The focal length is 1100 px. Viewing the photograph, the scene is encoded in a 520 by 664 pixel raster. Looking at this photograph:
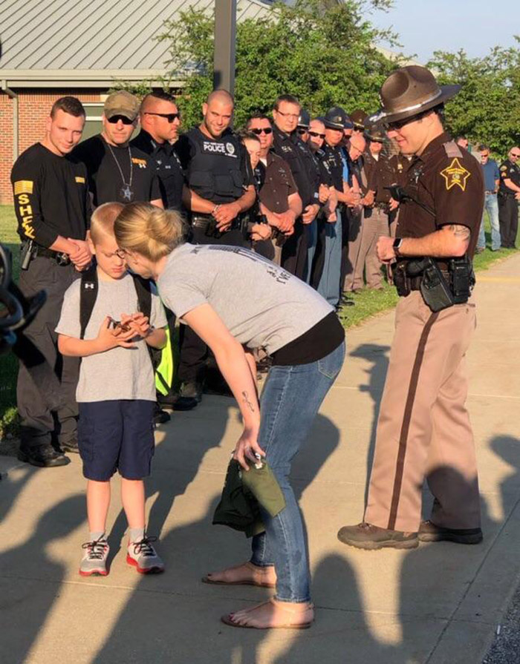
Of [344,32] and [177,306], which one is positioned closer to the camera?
[177,306]

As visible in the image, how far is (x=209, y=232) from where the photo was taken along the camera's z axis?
8.37 m

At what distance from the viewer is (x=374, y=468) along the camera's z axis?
523 cm

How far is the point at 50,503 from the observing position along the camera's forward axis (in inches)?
225

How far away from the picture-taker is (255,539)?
470 cm

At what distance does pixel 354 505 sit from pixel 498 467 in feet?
3.96

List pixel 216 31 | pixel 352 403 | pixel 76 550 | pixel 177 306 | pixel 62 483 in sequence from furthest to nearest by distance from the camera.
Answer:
pixel 216 31 > pixel 352 403 > pixel 62 483 > pixel 76 550 > pixel 177 306

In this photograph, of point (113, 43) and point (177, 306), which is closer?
point (177, 306)

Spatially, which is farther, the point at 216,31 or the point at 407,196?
the point at 216,31

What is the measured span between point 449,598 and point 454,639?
0.42m

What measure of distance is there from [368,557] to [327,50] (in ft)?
74.8

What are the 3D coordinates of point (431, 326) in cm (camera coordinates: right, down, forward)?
(79, -2, 510)

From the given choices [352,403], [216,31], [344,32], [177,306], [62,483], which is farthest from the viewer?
[344,32]

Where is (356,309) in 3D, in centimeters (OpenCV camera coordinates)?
(113, -27, 1279)

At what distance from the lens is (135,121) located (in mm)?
7203

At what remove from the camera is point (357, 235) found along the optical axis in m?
14.2

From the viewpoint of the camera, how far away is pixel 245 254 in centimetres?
420

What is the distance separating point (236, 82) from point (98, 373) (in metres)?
22.1

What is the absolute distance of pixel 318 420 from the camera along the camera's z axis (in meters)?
7.64

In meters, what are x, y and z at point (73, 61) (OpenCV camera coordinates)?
(-5.05, -7.34, 29.84)

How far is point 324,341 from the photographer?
14.0 feet

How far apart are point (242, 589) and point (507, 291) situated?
10970 millimetres

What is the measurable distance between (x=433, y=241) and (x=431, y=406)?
80cm
